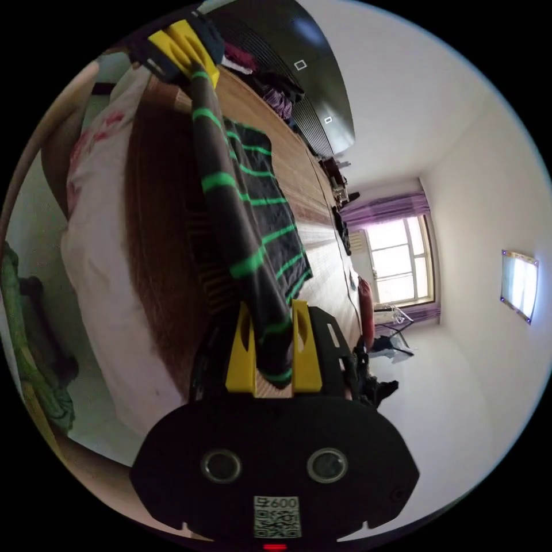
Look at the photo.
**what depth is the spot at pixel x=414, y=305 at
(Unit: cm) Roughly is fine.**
368 cm

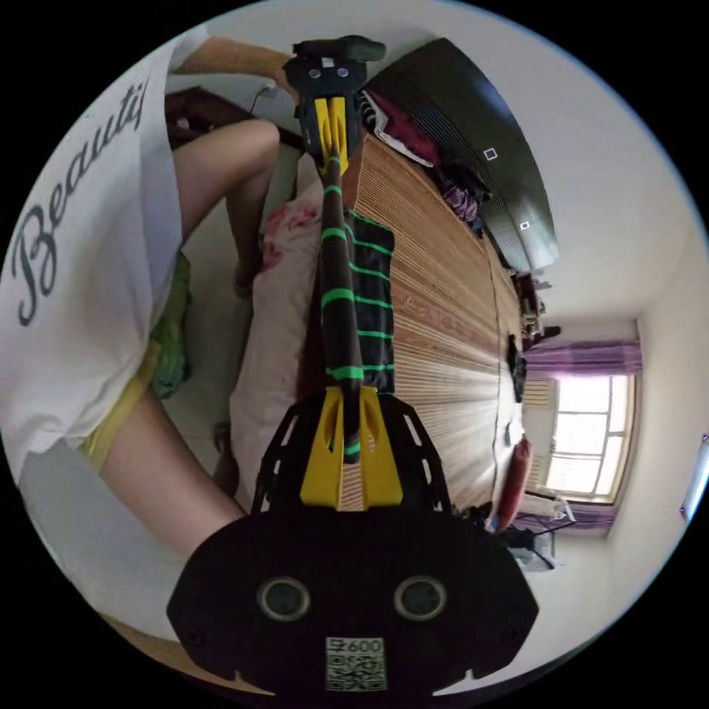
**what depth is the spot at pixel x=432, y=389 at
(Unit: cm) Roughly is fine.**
56 cm

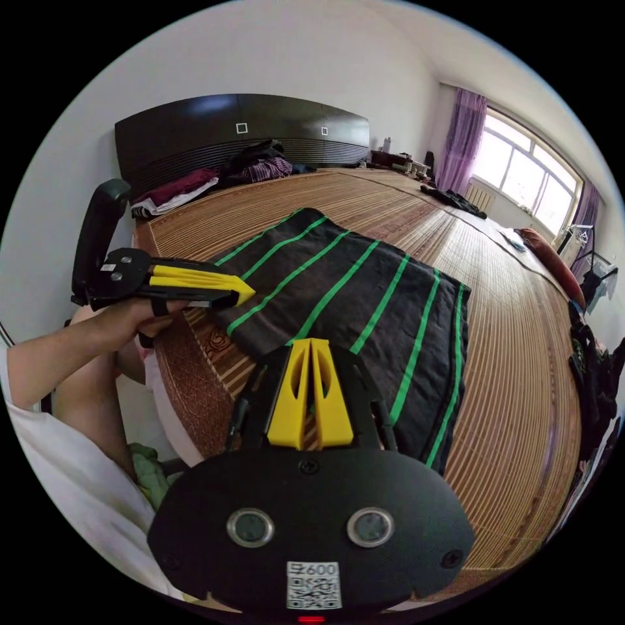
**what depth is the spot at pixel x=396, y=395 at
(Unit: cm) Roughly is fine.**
16 cm

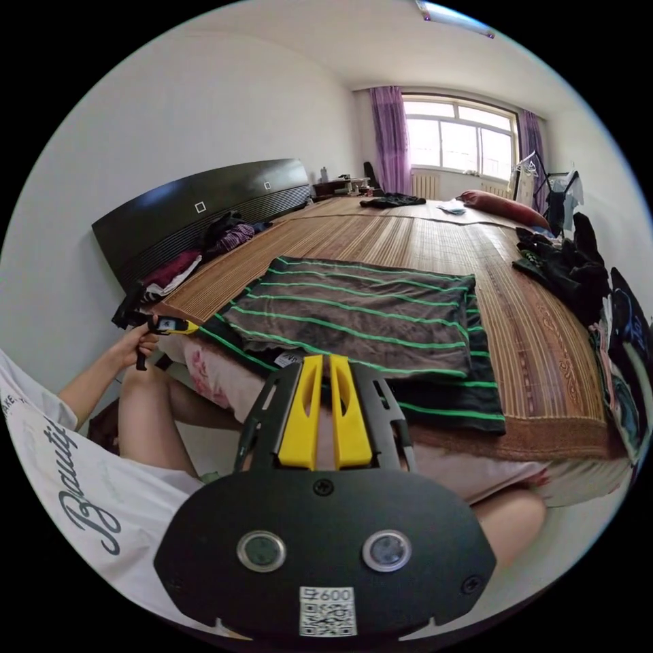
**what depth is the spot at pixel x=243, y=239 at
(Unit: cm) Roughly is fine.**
101 cm

